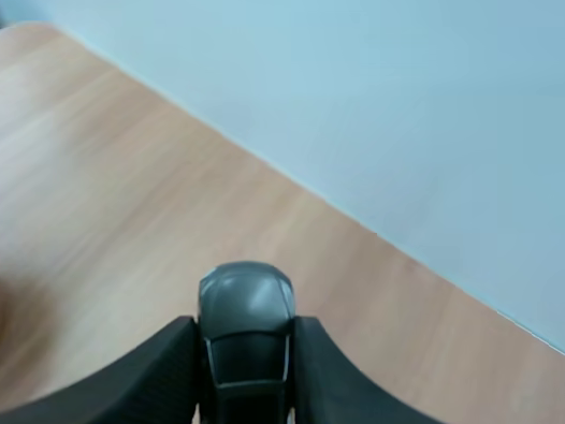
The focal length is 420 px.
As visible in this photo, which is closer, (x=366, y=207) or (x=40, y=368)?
(x=40, y=368)

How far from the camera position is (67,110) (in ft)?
1.529

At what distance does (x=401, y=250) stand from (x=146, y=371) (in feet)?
1.201

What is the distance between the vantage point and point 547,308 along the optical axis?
1.137ft

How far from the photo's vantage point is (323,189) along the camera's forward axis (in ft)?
1.406

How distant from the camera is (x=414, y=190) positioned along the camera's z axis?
0.346 meters

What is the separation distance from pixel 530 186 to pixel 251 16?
23.4cm

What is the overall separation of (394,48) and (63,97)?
0.383 meters

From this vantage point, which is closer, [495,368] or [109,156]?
[495,368]

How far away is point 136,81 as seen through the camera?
0.498 metres

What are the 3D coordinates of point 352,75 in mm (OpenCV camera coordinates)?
(51, -98, 298)

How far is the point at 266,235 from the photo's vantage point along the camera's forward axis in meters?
0.410

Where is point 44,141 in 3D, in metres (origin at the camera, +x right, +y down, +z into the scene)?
(-0.249, -0.074, 0.442)

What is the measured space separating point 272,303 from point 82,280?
1.034 feet

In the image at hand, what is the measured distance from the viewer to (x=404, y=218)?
37.9 cm

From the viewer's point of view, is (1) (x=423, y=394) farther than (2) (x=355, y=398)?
Yes

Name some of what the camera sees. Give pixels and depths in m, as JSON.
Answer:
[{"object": "small dark grey toy car", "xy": [245, 355], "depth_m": 0.107}]

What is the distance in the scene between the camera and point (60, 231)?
0.392 metres
